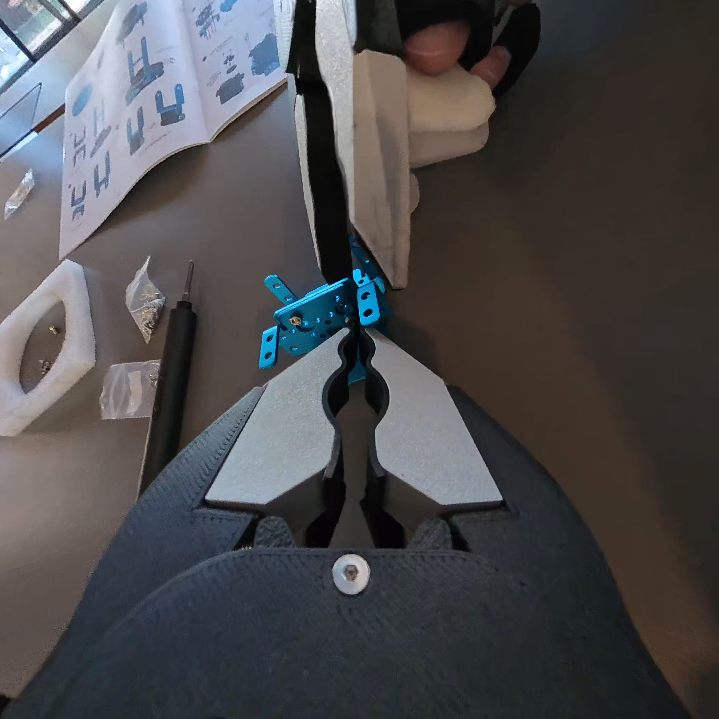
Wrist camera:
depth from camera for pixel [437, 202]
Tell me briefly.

Pixel [437, 202] appears at a camera distance of 0.16 m.

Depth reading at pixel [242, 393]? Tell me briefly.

Pixel [242, 393] has a depth from the camera of 0.19 m.

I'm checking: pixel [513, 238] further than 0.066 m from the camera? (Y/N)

Y.

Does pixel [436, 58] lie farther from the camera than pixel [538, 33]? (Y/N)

N.

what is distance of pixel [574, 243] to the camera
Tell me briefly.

The camera is separated from pixel [574, 243] by 0.13 m.

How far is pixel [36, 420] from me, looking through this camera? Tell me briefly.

The estimated depth of pixel [36, 420] from the camera is 0.27 m.

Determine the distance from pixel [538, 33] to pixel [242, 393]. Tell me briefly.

The distance from pixel [538, 33] to pixel [242, 393] is 0.23 m.

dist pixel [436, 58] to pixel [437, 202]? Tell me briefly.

Pixel [437, 202] lies at a distance from pixel [436, 58] of about 0.07 m.

